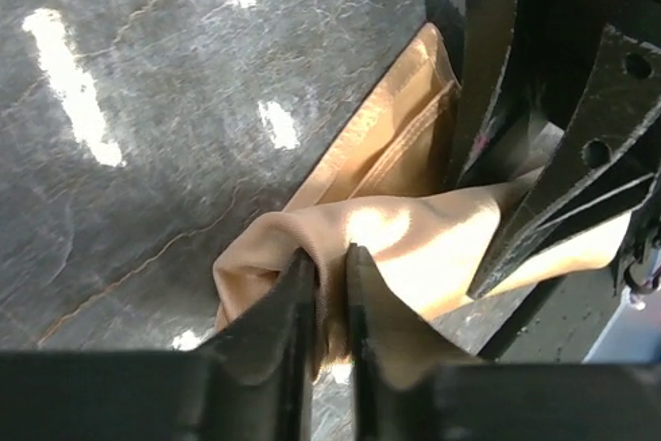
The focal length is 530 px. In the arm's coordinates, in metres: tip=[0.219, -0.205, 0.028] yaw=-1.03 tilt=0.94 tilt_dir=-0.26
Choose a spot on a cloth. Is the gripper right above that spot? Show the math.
Cloth: at (389, 177)
Going straight down, the gripper lands at: (280, 238)
Gap right in the picture ≈ 0.050 m
Gap up in the picture ≈ 0.011 m
Picture right, in the arm's axes = (cos(yaw), sin(yaw)) = (cos(-1.03), sin(-1.03)) = (0.515, -0.857)
Picture up, in the arm's axes = (-sin(yaw), cos(yaw)) = (0.857, 0.515)
Move = gap right × picture right + gap up × picture up = 0.050 × (0.515, -0.857) + 0.011 × (0.857, 0.515) = (0.035, -0.037) m
Target = tip + move = (0.219, -0.205) + (0.035, -0.037) = (0.254, -0.242) m
Distance to move = √(0.035² + (-0.037)²) = 0.051 m
Lined up (within 0.02 m)? 0.051 ≥ 0.02, so no
